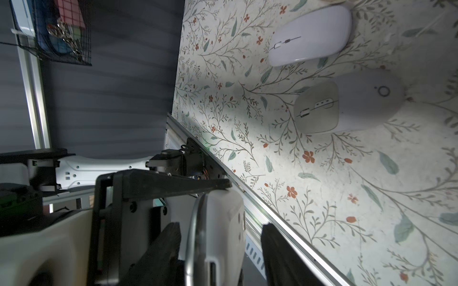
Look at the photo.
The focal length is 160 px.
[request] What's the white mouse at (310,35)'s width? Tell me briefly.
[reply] Best guess: 6.0 centimeters.
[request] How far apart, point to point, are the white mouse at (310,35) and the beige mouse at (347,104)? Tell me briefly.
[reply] ~10.2 centimeters
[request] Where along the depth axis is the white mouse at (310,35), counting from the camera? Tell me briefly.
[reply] Somewhere near 21.2 centimeters.
